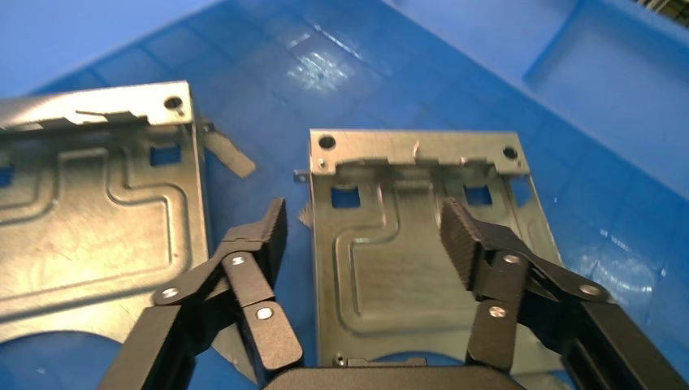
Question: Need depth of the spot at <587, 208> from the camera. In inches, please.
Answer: about 8.9 inches

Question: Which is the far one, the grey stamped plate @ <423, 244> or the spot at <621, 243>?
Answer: the spot at <621, 243>

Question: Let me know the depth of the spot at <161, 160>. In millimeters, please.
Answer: about 187 millimeters

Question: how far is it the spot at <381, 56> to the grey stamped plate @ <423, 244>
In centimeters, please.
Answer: about 15.2 centimeters

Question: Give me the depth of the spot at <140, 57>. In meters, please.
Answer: about 0.224 meters

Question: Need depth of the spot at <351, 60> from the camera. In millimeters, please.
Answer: about 257 millimeters

